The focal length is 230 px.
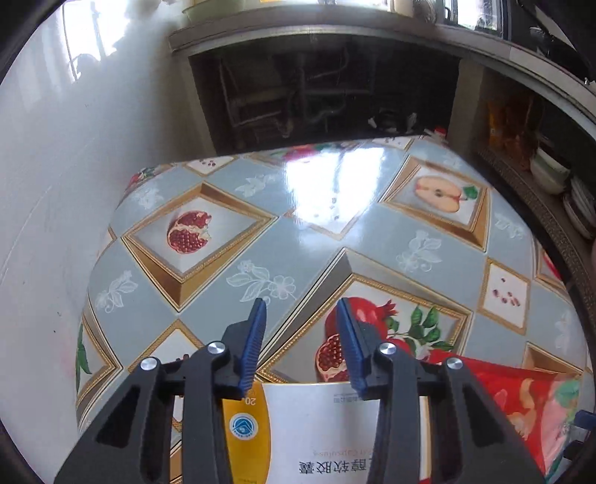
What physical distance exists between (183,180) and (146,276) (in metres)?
0.148

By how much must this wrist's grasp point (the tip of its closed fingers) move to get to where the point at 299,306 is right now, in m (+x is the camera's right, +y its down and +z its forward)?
(0.001, 0.006, 0.034)

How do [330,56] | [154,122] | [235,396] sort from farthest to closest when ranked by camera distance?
[330,56] > [154,122] > [235,396]

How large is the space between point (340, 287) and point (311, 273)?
0.085 ft

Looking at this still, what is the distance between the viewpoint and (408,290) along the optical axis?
6.44 inches

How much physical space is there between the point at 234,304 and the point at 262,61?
1.181 metres

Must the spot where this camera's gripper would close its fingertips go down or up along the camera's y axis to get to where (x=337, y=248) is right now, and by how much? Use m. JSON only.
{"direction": "up", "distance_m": 0.037}

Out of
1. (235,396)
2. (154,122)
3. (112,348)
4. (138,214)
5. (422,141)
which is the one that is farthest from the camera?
(154,122)

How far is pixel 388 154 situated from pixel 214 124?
0.800m

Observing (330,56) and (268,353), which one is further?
(330,56)

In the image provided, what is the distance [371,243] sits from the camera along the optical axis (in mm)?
195

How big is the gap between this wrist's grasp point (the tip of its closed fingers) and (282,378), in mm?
49

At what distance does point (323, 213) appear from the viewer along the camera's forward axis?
0.731 feet

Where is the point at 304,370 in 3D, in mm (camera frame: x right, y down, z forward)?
(4, 78, 135)

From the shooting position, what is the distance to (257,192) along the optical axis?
0.252 m

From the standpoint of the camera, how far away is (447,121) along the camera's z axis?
692 millimetres

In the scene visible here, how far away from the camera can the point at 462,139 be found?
62.3 centimetres

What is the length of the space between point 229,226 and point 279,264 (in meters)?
0.070

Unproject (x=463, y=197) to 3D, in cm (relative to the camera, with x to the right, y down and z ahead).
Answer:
(20.2, -6.5, 22.1)

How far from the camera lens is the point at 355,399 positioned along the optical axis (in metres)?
0.097

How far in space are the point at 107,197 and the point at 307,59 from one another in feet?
3.170

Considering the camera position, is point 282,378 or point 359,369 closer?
point 359,369

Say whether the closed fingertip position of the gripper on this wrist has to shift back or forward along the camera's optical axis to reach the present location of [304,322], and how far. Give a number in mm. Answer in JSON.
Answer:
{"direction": "forward", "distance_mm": 26}

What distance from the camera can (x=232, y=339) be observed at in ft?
0.282

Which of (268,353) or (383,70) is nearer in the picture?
(268,353)

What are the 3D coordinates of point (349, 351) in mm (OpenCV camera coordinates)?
(21, 41, 86)

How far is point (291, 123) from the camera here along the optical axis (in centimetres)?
105.9
